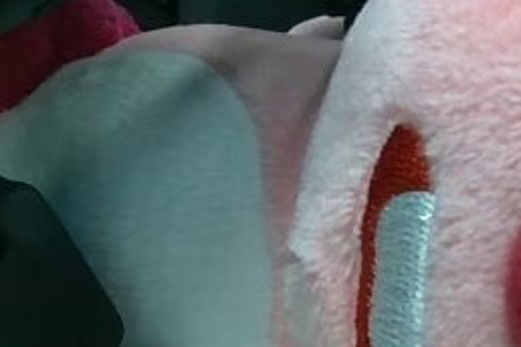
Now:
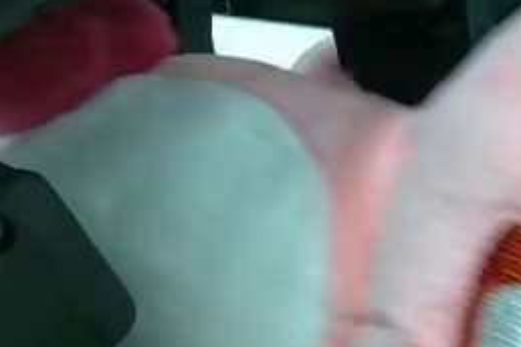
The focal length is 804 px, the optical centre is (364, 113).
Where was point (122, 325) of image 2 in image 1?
on the gripper
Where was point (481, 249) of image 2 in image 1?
moved
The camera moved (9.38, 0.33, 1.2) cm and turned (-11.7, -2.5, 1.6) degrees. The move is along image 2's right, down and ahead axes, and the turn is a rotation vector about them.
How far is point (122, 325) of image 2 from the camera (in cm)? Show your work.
Match in image 1: it moves with the camera, so can't triangulate
Depth by eye: about 9.3 cm
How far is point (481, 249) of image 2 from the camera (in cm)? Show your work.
Match in image 1: it moved, so can't triangulate
Depth by eye: about 8.6 cm
